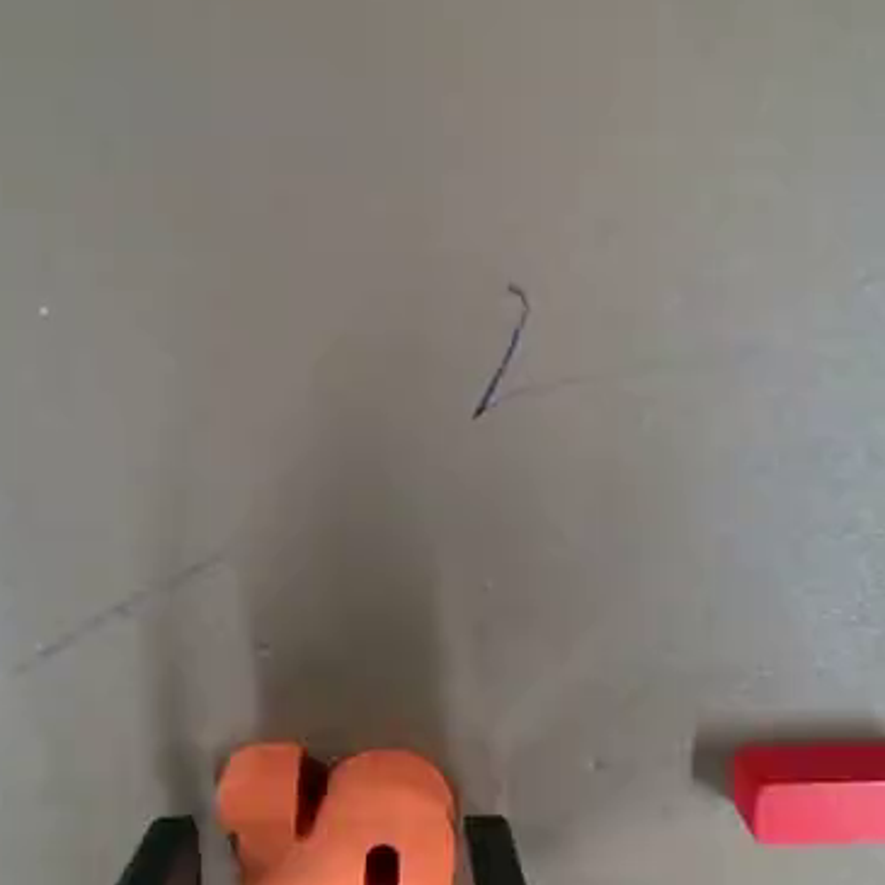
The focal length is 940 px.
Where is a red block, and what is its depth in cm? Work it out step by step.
Pixel: (818, 791)
Endpoints: (841, 743), (841, 842)
Size in pixels = 842 − 743 = 99 px
Real size ≈ 1.7 cm
Distance from the camera = focal length × real size ÷ size in pixels = 940 × 1.7 ÷ 99 = 16.1 cm
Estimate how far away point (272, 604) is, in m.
0.156
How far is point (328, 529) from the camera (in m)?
0.152
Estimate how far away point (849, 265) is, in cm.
14.1
